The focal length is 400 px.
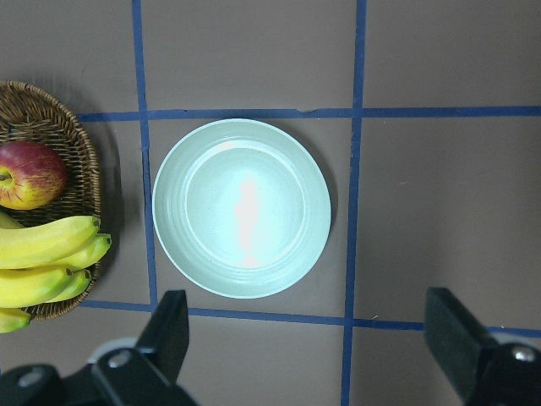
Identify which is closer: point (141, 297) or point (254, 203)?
point (254, 203)

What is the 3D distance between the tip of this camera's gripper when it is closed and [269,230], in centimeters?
29.3

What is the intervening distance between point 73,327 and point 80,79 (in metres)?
0.320

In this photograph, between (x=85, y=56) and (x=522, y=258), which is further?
(x=85, y=56)

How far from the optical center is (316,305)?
1.533 feet

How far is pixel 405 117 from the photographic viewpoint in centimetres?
41.0

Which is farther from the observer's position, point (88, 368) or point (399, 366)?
point (399, 366)

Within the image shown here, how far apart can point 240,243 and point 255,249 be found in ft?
0.064

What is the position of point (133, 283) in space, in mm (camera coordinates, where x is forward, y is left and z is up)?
(497, 180, -103)

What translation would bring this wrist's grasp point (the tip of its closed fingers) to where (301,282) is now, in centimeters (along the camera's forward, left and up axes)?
(30.5, -1.7, -5.7)

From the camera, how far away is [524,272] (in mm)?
424

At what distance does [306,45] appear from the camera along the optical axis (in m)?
0.411

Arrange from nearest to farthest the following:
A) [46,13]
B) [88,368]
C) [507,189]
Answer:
[88,368] < [507,189] < [46,13]

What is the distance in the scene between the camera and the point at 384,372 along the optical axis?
472mm

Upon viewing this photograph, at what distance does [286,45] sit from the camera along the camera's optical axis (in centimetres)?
41.4

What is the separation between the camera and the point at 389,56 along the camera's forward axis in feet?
1.315

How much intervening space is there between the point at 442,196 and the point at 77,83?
429mm

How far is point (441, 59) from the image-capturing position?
394 millimetres

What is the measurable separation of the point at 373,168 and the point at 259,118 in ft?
0.443

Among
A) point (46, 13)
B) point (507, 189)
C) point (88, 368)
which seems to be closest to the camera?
point (88, 368)

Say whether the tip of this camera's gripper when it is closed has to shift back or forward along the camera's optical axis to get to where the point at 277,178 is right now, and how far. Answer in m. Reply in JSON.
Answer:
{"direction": "forward", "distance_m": 0.278}

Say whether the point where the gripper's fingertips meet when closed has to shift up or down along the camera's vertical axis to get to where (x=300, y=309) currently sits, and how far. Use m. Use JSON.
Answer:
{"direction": "down", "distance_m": 0.089}

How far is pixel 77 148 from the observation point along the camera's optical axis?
0.457 metres

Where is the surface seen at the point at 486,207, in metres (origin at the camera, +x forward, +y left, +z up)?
(0.416, -0.220, -0.006)

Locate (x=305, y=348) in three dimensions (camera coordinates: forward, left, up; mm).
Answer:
(480, -34, -178)

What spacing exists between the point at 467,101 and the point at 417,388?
33.3 cm

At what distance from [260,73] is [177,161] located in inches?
5.21
